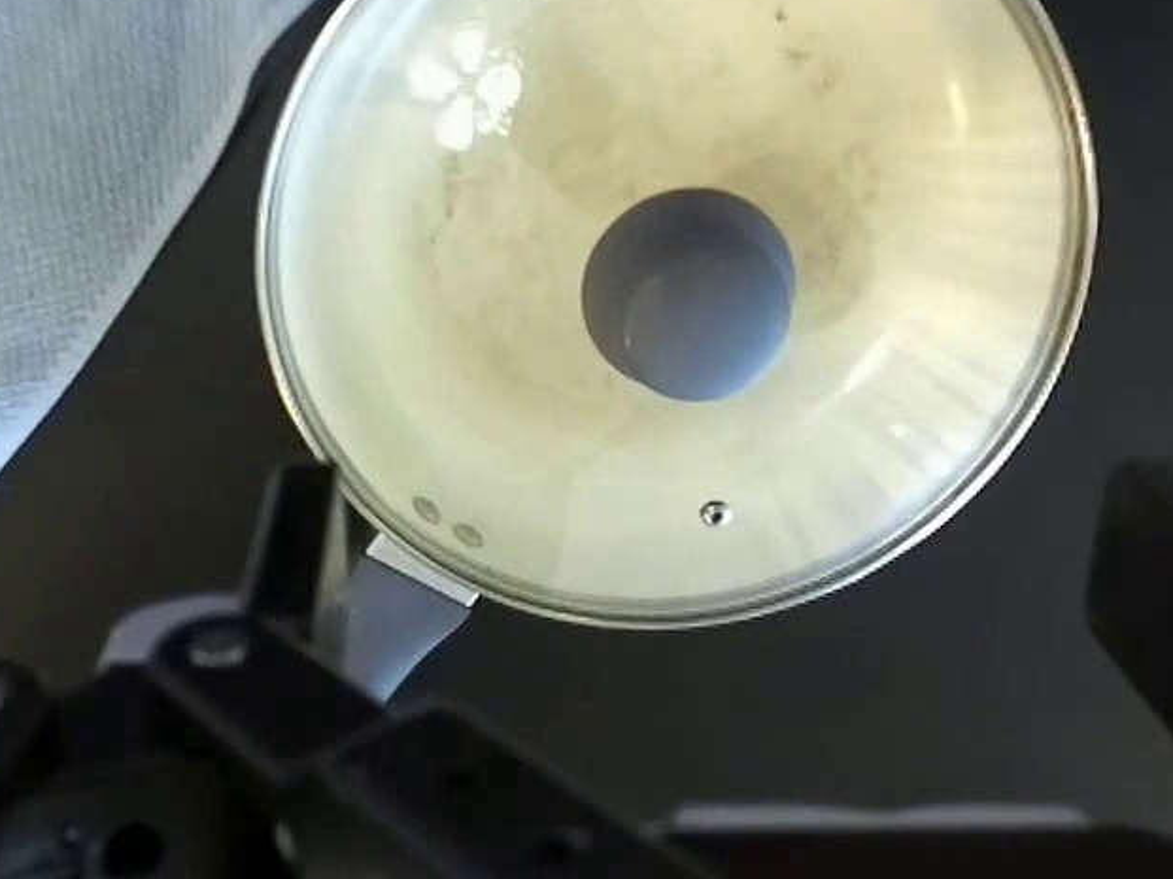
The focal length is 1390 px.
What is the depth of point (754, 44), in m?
0.492
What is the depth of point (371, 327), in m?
0.522
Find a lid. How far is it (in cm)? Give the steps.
Position in the image: (679, 212)
Edge pixels: (259, 227), (1092, 227)
Span in pixels = 1092 − 259 = 833 px
Real span ≈ 26.7 cm
Depth = focal length × real span ÷ span in pixels = 1390 × 26.7 ÷ 833 = 44.6 cm
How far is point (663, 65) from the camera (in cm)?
49.5
